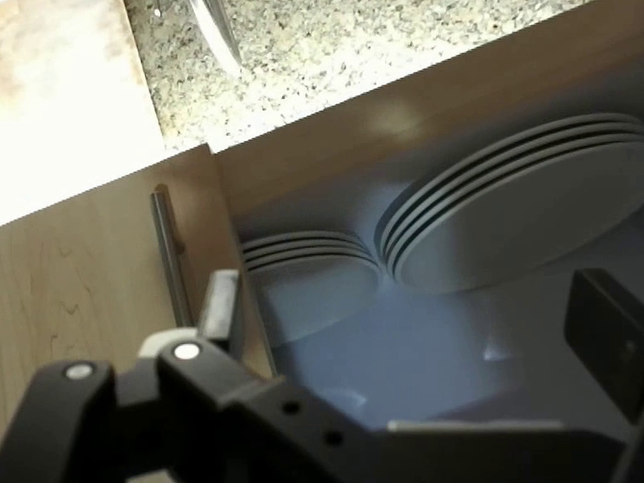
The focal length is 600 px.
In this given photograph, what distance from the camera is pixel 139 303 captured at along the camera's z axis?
1.517ft

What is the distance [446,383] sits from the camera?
679 millimetres

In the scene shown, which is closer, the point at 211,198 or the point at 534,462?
the point at 534,462

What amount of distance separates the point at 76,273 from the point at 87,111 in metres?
0.479

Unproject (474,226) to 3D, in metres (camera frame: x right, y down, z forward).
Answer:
(0.134, -0.013, 0.535)

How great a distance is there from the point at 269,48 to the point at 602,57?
55.2 cm

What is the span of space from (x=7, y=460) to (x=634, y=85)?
52.3cm

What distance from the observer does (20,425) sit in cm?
9.3

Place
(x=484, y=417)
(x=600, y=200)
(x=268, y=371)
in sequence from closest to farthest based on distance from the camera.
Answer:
(x=268, y=371)
(x=600, y=200)
(x=484, y=417)

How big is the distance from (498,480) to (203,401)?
1.88 inches

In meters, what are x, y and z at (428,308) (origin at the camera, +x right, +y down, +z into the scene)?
(0.123, 0.079, 0.709)

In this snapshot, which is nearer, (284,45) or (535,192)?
(535,192)

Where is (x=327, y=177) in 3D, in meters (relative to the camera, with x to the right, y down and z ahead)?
(0.004, -0.051, 0.478)

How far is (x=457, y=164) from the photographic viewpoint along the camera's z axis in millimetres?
501

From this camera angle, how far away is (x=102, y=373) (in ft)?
0.346

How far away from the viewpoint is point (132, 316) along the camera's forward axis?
1.507 feet

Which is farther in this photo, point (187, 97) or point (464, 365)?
point (187, 97)

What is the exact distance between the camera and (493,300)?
2.305 ft

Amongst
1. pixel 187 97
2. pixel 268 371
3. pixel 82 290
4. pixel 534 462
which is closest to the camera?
pixel 534 462

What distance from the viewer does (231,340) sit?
0.128m

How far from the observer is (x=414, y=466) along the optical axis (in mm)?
79

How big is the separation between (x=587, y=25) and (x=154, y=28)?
70.9 cm

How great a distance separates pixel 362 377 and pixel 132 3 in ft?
2.404
